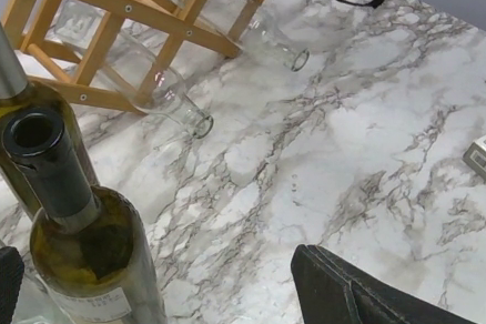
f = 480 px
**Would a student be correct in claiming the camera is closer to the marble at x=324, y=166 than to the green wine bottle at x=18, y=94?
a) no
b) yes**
a

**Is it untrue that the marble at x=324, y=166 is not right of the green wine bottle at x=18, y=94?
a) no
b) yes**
b

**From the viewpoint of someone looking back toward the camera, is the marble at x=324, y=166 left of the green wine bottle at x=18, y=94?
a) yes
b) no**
a

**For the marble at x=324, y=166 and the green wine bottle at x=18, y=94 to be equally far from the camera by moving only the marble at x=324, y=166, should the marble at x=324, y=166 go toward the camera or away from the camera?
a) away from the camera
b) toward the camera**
b

